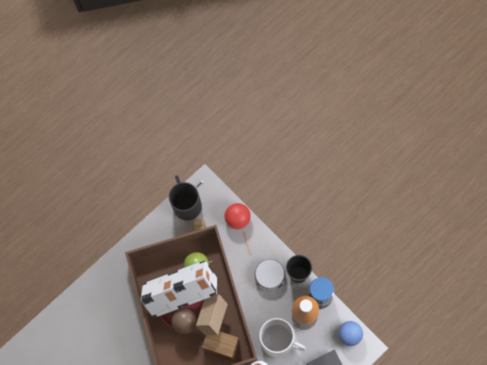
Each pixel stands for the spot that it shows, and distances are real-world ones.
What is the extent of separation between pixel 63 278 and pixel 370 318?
1119 mm

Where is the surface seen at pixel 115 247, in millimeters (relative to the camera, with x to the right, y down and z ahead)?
(-359, 182, 2593)

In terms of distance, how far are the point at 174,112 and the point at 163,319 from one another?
4.020 ft

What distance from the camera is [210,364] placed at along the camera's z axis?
2.484 m

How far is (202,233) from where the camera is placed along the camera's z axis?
2537mm

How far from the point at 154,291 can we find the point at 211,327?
180mm

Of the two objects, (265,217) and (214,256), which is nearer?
(214,256)

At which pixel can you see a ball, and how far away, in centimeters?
(184, 321), 242.7 centimeters

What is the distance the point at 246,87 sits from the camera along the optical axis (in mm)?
3558

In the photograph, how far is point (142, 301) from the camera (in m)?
2.428

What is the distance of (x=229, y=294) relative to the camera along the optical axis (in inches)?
99.89

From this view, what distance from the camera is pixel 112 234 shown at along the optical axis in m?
3.410

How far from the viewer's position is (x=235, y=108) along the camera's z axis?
353.5 centimetres

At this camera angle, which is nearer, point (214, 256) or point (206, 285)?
point (206, 285)

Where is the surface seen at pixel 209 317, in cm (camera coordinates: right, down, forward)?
(-8.8, 35.1, 240.3)

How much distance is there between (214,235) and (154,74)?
3.872ft

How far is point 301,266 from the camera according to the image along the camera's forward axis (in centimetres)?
254.4

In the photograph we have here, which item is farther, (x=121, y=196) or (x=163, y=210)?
(x=121, y=196)
